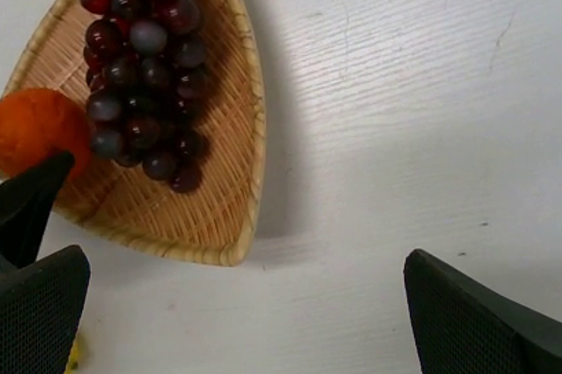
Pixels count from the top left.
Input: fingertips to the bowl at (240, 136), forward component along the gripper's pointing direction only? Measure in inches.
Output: about 6.1 in
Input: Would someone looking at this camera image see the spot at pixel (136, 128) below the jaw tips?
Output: no
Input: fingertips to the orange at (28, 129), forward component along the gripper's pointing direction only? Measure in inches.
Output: about 6.0 in
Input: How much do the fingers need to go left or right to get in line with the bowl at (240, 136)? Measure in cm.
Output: 1.1 cm to the left
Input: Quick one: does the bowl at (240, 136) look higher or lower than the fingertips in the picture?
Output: higher
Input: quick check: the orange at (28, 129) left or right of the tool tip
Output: left
